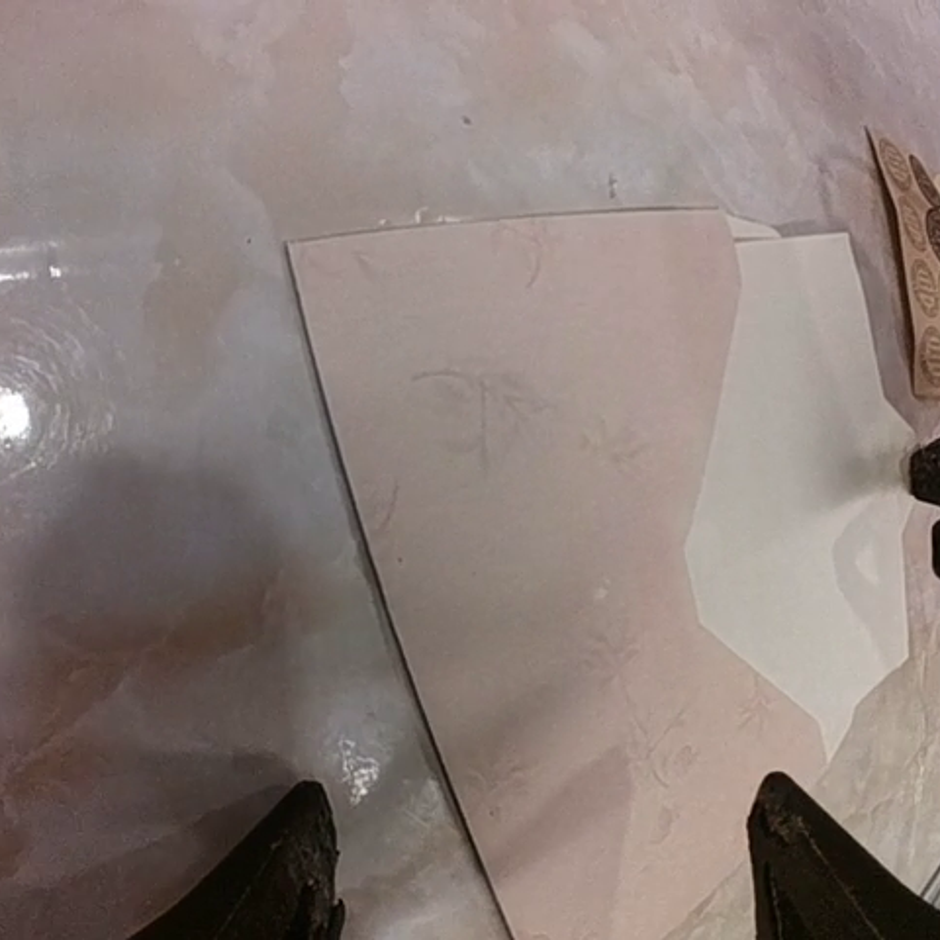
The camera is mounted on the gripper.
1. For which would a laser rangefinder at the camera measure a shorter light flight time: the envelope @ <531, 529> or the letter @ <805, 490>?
the envelope
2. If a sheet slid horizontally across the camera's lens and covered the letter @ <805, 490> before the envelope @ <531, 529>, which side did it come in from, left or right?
right
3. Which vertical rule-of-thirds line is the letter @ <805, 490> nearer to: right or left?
right
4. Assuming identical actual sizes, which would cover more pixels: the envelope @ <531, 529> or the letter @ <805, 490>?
the envelope
